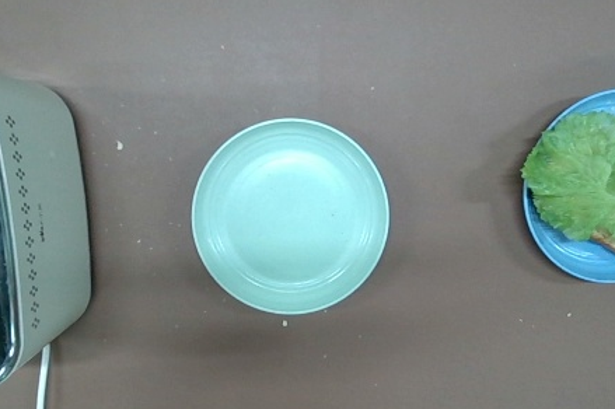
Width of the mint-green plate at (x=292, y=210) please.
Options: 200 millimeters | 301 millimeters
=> 200 millimeters
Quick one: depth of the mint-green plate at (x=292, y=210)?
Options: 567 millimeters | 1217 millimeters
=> 567 millimeters
